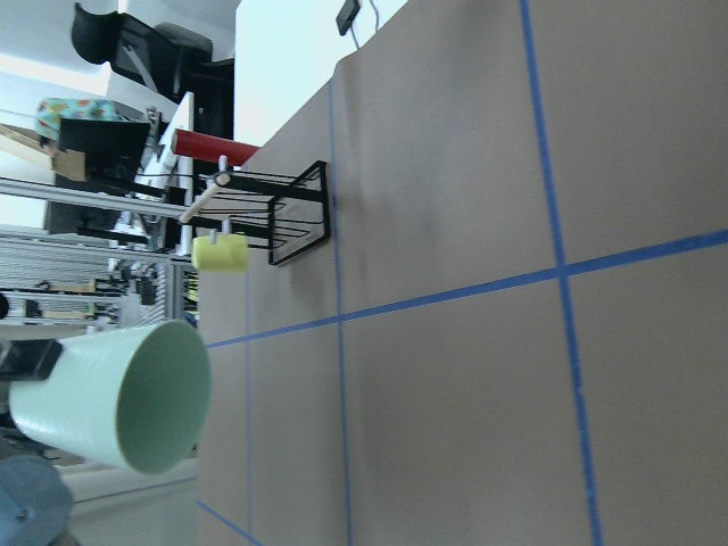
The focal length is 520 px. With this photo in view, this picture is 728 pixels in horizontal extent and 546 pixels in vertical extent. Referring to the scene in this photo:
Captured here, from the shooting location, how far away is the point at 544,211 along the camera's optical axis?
19.96 inches

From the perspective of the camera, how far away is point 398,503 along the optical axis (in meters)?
0.70

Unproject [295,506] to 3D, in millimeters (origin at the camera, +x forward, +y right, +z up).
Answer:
(1020, -134, -459)

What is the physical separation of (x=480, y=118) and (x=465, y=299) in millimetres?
207

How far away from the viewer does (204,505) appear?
1.36 metres

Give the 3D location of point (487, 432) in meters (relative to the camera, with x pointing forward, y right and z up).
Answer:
(0.562, 0.132, -0.174)

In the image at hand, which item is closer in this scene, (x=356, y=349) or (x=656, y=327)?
(x=656, y=327)

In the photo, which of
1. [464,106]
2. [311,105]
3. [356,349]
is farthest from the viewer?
[311,105]

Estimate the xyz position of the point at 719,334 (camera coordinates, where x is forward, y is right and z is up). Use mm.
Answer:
(363, 246, -44)

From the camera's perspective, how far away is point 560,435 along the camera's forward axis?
0.48m

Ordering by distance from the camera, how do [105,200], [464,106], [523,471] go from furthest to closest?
[105,200] → [464,106] → [523,471]

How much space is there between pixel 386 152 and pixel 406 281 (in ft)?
0.66

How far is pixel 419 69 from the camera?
0.71 m

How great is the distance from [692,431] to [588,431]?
0.294ft

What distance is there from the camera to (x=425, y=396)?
66.1 cm

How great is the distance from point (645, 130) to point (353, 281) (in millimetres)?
510

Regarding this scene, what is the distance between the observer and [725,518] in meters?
0.35

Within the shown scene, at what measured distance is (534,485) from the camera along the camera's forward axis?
1.650ft

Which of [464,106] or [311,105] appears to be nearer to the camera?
[464,106]

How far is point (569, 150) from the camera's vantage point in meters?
0.48

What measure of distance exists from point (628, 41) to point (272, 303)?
905 mm

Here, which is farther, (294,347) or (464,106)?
(294,347)

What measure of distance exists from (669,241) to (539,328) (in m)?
0.15
